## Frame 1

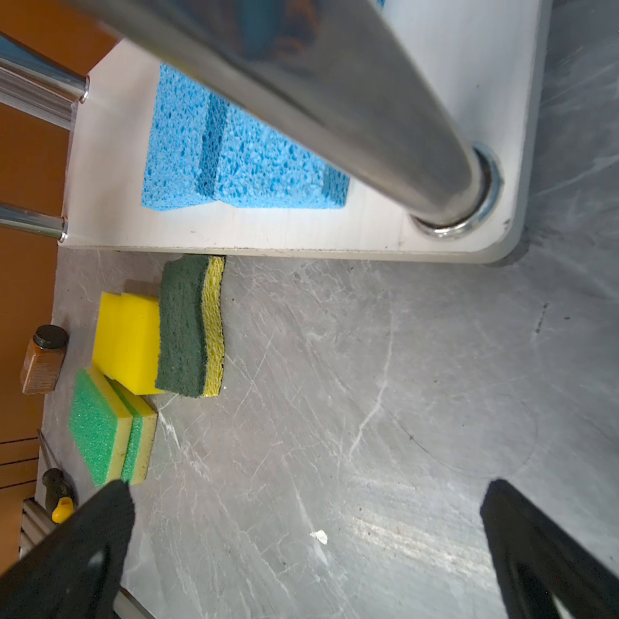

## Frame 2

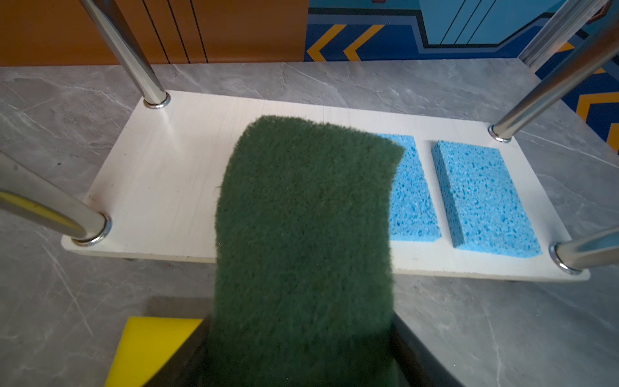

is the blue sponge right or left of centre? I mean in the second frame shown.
Right.

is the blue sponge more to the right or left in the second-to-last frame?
Left.

